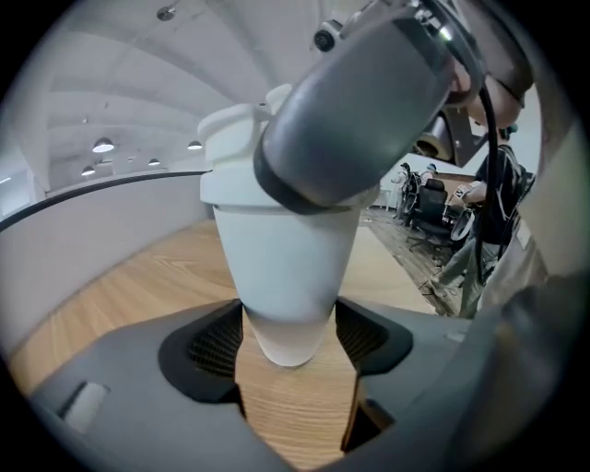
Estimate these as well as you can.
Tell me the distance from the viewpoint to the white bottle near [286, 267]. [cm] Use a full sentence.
The white bottle near [286, 267] lies at roughly 5.3 cm from the camera.
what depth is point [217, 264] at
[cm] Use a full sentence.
Point [217, 264] has a depth from the camera of 31.1 cm.
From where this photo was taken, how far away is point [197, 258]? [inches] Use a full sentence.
Point [197, 258] sits 12.9 in from the camera.
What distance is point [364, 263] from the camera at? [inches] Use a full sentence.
Point [364, 263] sits 12.2 in from the camera.
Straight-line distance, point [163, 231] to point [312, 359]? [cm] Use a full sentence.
A string stretched from point [163, 231] to point [312, 359] would measure 65.8 cm.
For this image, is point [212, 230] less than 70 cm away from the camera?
yes
